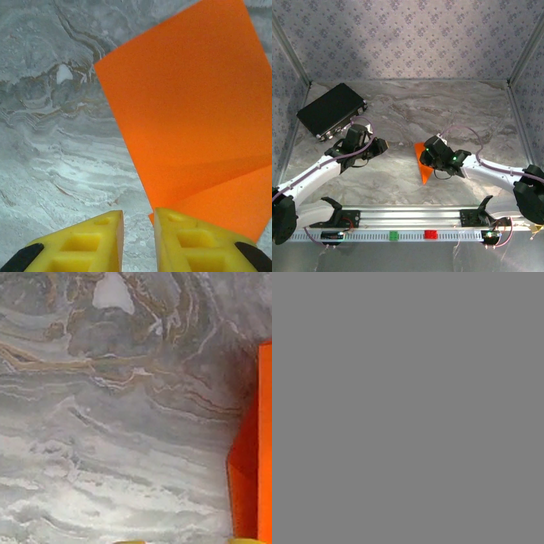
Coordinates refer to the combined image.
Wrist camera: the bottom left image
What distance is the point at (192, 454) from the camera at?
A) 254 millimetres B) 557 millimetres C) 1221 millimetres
A
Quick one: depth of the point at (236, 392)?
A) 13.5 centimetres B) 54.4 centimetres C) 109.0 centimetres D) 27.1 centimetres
D
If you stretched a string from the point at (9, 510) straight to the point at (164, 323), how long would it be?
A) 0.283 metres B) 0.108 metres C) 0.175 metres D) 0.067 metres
B
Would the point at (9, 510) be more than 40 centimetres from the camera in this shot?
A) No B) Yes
A
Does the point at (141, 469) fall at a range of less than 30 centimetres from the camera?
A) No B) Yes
B
